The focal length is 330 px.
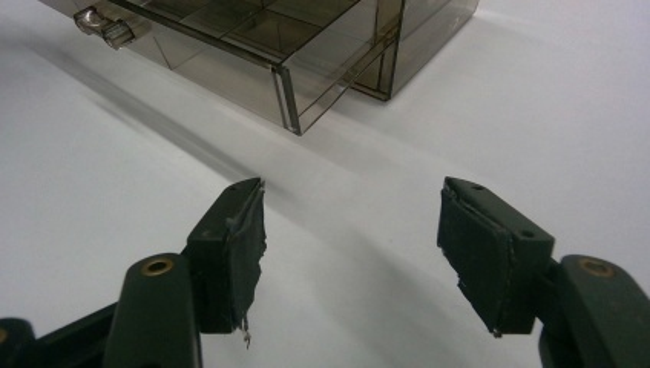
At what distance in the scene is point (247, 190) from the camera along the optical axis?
87mm

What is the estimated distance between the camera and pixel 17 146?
6.90 inches

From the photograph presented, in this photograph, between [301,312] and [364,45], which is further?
[364,45]

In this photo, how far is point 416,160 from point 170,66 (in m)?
0.125

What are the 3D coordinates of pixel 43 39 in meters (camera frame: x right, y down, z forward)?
(-0.206, -0.106, 0.243)

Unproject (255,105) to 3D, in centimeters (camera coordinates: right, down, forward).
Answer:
(-2.7, -3.1, 13.2)

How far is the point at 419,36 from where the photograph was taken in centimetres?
17.6

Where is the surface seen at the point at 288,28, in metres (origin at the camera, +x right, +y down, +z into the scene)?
(-0.021, -0.092, 0.196)

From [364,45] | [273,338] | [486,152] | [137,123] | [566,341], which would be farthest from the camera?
[137,123]

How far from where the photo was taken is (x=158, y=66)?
0.218 meters

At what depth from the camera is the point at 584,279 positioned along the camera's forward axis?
0.195 feet

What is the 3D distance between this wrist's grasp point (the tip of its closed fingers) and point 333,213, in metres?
0.033

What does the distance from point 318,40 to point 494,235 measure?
0.085 meters

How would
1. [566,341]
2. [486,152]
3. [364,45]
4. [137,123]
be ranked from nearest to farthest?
[566,341] < [364,45] < [486,152] < [137,123]

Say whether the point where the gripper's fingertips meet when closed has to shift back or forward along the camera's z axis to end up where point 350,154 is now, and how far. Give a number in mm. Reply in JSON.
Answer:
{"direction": "forward", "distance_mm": 53}

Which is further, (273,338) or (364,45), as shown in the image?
(364,45)

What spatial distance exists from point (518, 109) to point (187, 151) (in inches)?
7.03

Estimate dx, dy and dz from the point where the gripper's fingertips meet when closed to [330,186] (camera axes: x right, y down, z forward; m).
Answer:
(-0.006, -0.005, 0.041)

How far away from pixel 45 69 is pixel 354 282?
0.245 meters

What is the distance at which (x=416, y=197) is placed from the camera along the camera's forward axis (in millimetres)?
148

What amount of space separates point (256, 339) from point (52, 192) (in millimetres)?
123

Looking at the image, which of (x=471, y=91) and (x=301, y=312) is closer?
(x=301, y=312)

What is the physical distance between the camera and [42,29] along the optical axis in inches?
9.90

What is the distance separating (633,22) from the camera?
0.236 metres

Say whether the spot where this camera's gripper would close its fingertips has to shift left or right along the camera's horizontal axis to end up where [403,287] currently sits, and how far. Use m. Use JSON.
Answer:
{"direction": "right", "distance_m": 0.021}

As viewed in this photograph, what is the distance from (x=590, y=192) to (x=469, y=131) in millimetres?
59

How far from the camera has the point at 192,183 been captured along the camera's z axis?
15.7 cm
